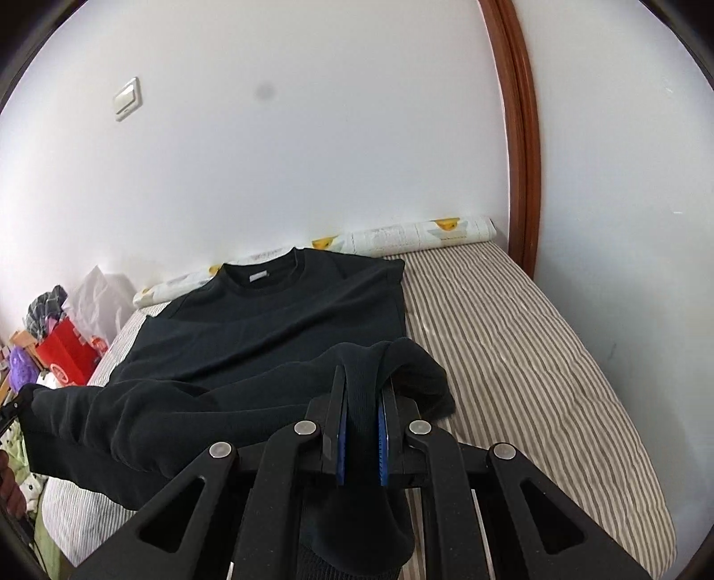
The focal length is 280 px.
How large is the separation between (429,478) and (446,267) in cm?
40.4

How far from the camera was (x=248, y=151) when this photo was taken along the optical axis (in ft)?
1.293

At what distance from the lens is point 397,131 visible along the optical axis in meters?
0.389

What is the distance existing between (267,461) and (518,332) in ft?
0.984

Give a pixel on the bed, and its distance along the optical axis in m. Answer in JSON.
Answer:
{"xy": [513, 339], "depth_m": 0.276}

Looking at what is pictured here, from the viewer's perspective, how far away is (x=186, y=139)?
1.158ft

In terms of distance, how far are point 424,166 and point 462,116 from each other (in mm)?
123

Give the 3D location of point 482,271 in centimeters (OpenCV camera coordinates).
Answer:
(18.9, -6.8, 39.8)

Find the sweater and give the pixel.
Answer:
(276, 321)

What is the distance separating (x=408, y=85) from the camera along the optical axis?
331 mm

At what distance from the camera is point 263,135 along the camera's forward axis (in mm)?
377

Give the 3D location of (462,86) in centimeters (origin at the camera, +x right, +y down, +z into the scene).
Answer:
(17.5, -39.0, 32.9)

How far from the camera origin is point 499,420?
20.8cm

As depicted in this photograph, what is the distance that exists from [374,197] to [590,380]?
440 mm

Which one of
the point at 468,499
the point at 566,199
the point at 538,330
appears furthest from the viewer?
the point at 566,199

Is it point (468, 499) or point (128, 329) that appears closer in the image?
point (468, 499)

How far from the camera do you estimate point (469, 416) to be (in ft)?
0.723

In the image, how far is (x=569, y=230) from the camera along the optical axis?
1.275 ft

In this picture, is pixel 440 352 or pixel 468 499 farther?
pixel 440 352
